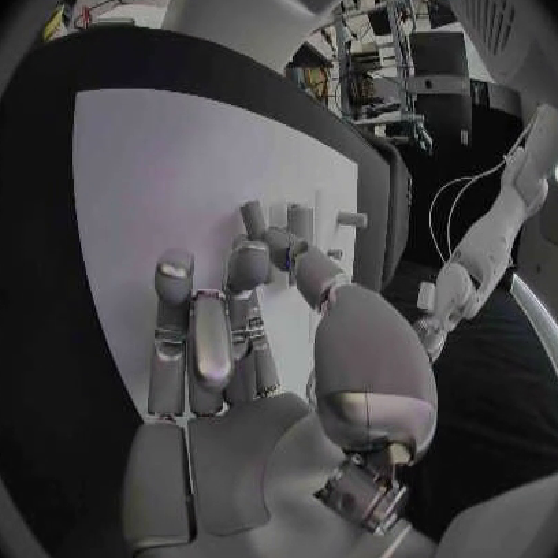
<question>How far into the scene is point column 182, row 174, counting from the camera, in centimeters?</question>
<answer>10.4 cm.</answer>
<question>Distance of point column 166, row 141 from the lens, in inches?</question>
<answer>3.6 in.</answer>
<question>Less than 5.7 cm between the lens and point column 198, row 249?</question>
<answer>No.</answer>
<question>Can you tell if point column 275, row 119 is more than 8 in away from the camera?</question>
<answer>No.</answer>
